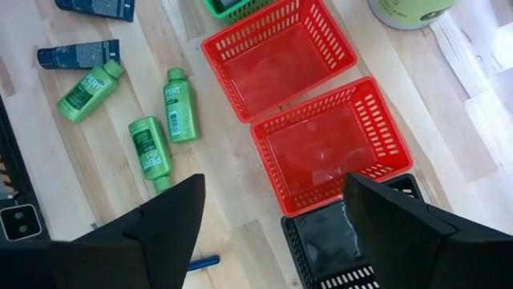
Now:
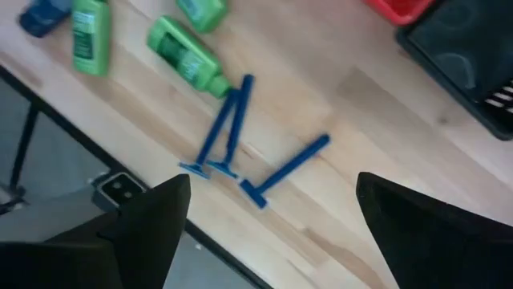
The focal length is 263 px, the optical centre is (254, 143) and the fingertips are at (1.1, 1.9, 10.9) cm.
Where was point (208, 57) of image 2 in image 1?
[167, 161]
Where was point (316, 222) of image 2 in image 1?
out of view
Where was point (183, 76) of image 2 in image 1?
[140, 162]
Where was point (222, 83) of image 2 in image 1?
[165, 182]
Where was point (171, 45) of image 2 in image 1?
[146, 139]
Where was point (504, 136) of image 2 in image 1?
out of view
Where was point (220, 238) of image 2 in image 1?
out of view
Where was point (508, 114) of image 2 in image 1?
out of view
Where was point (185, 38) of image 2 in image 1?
[158, 139]
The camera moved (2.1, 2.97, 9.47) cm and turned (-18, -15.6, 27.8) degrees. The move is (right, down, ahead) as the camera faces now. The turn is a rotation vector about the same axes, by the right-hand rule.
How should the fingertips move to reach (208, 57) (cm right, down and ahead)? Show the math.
Same point in image 1: (167, 161)
Lens distortion: small
With the camera's turn undone = (167, 161) rotated by (18, 15.6, -27.8) degrees = (237, 102)
Parallax in y = 102 − 57 = 45 px
Pixels from centre = 102 − 143 = -41 px
Depth = (focal length × move down − pixels from centre × move ahead) ÷ parallax = (263 × 2.97 − (-41) × 9.47) ÷ 45 = (781.11 − (-388.27)) ÷ 45 = 1169.38 ÷ 45 = 26.0 cm
Right of the camera = (x − centre x) × depth ÷ focal length = (208 − 254) × 26.0 ÷ 263 = -4.5 cm
Down from the camera = (y − centre y) × depth ÷ focal length = (57 − 143) × 26.0 ÷ 263 = -8.5 cm
From the fingertips = (right, down, depth) − fingertips = (-4.5, -8.5, 26.0) − (1.1, 1.9, 10.9) = (-5.6, -10.4, 15.1) cm
Between the fingers? no
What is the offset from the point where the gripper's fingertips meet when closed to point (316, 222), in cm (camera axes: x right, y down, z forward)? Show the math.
Same point in image 1: out of view, so can't triangulate
Depth ≈ 30.2 cm
Right of the camera = (x − centre x) × depth ÷ focal length = (316 − 254) × 30.2 ÷ 263 = 7.1 cm
Down from the camera = (y − centre y) × depth ÷ focal length = (222 − 143) × 30.2 ÷ 263 = 9.1 cm
From the fingertips = (right, down, depth) − fingertips = (7.1, 9.1, 30.2) − (1.1, 1.9, 10.9) = (6.0, 7.2, 19.3) cm
Between the fingers? no
